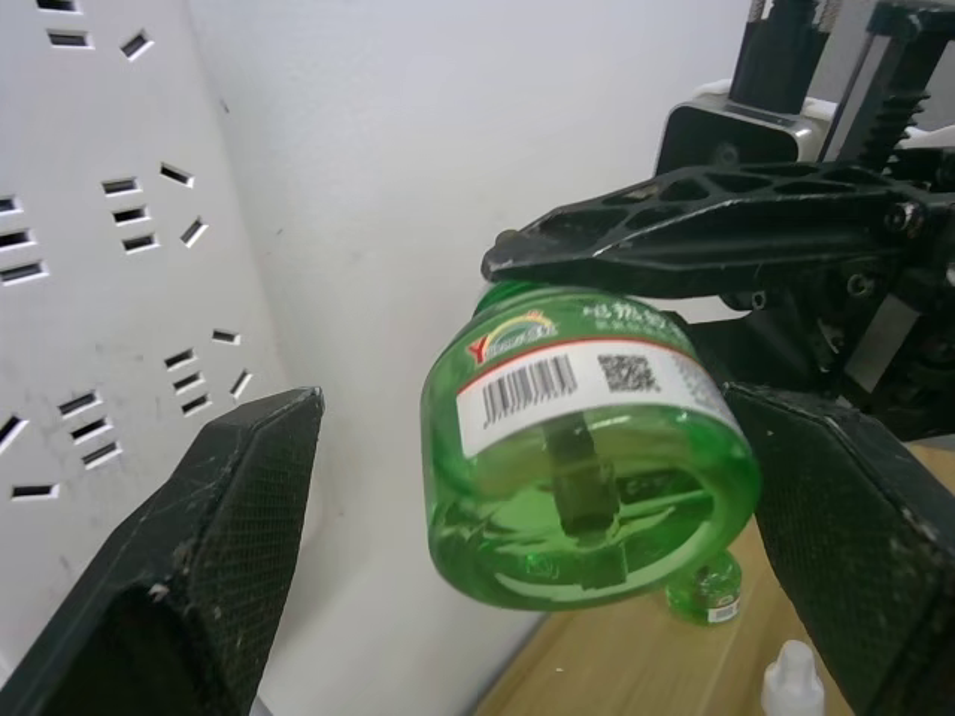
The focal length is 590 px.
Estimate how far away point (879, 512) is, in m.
0.062
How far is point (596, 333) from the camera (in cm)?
8.1
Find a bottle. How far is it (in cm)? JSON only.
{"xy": [591, 470], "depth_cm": 7.4}
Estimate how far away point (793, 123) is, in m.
0.122
